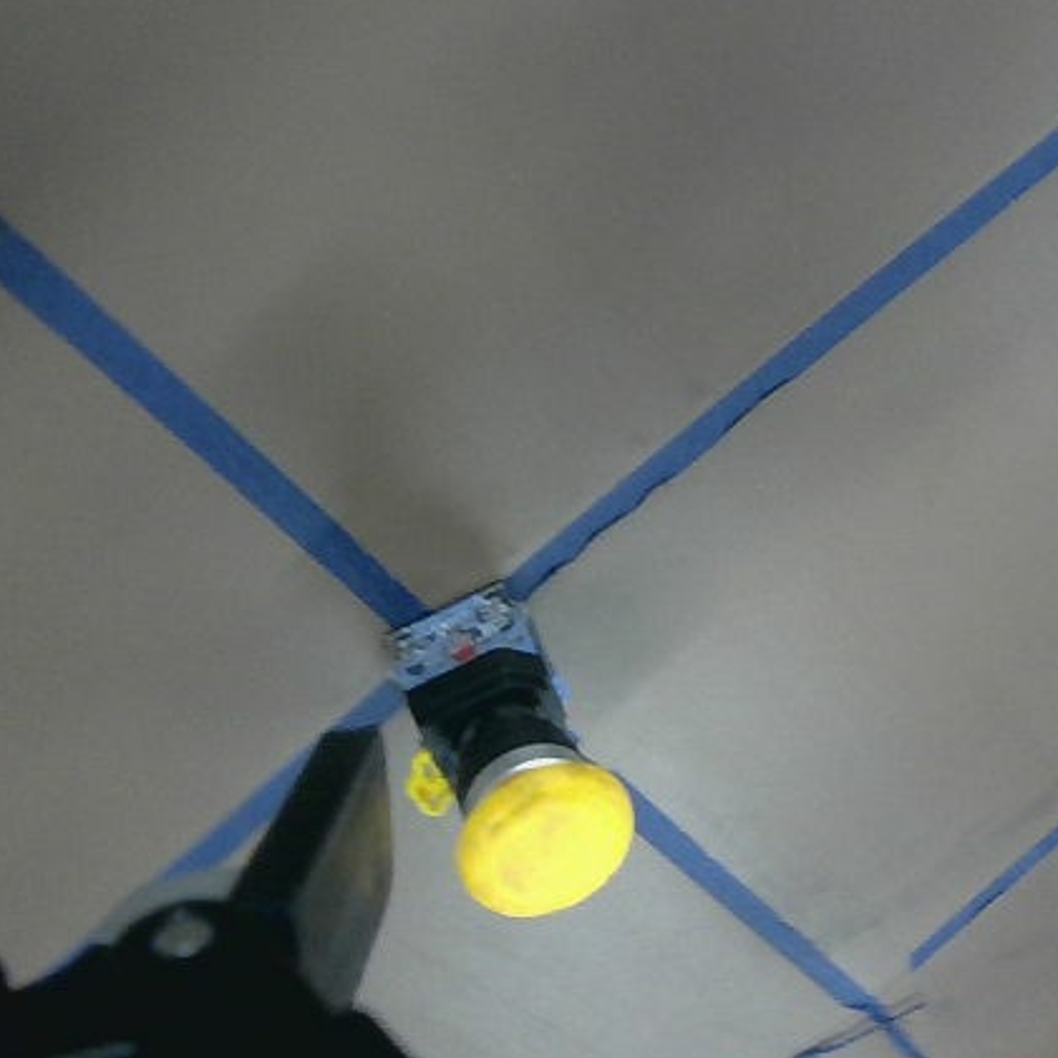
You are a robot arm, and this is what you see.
| sensor-to-yellow cap seen at 545,840 distance | 23.7 centimeters |
| estimated width of the yellow cap seen at 545,840 | 3.6 centimeters |
